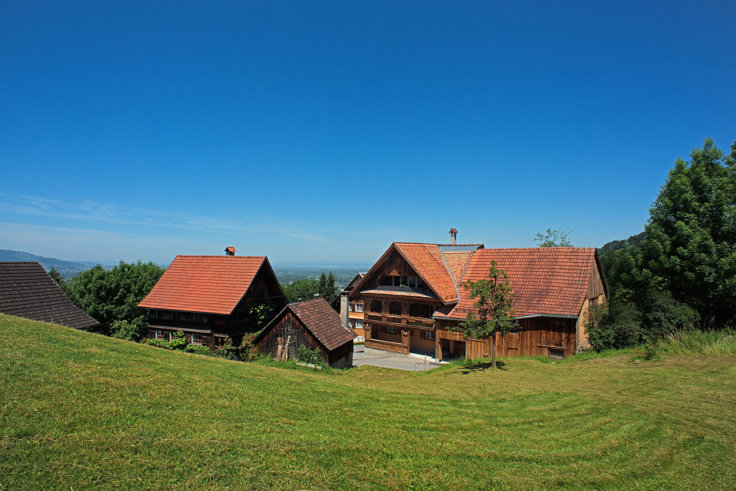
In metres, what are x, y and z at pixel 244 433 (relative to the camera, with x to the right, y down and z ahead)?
(-2.28, 3.47, 6.50)

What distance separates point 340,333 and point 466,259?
49.8ft

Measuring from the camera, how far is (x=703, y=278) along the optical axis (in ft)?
66.6

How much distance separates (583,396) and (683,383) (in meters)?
4.00

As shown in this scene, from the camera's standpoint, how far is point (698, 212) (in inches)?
836

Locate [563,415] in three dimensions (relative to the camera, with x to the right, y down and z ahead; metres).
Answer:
(5.51, 4.80, 9.95)

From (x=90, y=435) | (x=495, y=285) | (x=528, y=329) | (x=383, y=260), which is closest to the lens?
(x=90, y=435)

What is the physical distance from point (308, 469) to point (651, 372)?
50.8ft

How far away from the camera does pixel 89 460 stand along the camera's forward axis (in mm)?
4938

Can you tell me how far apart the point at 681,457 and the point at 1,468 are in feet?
38.4

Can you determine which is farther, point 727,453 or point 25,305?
point 25,305

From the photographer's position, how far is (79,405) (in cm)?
627

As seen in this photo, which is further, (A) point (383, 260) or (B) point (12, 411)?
(A) point (383, 260)

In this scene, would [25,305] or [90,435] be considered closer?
[90,435]

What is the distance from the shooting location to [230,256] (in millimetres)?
29875

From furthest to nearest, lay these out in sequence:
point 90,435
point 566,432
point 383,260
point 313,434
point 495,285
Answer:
point 383,260 → point 495,285 → point 566,432 → point 313,434 → point 90,435

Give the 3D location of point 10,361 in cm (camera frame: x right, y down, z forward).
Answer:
(-768, 249, 757)

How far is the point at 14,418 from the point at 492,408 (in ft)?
35.3

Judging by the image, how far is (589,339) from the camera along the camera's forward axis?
2177cm

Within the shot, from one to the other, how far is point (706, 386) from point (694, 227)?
13.5 m

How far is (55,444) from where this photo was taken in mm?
5129

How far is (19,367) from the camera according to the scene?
287 inches

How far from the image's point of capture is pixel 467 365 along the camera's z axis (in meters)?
20.3
